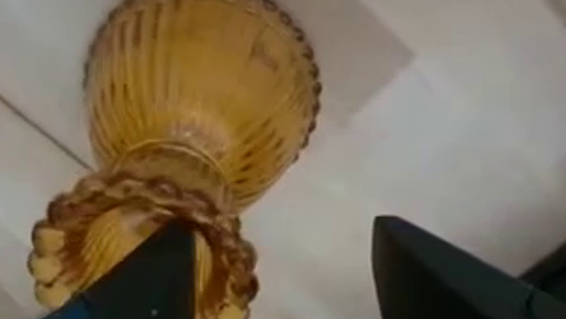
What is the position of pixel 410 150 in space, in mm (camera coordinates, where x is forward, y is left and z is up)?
(186, -38, 3)

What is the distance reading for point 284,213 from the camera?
0.645 feet

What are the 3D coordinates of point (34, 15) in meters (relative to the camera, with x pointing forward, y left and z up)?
(0.171, 0.072, 0.042)

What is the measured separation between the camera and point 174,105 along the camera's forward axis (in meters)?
0.135

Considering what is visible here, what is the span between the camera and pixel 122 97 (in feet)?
0.453

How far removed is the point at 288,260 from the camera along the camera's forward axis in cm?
20.5

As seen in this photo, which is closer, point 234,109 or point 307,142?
point 234,109

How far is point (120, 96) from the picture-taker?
13.9 cm

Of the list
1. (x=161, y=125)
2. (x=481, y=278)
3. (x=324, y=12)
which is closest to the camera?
(x=481, y=278)

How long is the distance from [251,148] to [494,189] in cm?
8.8

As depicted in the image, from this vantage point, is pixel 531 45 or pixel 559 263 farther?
pixel 559 263

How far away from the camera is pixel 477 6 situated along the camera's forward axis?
0.549ft

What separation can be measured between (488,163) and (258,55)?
0.083 metres

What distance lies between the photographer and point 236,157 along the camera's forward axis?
5.45 inches

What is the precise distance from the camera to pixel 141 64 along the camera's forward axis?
0.461 feet

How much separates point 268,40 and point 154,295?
0.090 m

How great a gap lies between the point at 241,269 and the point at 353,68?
0.286ft
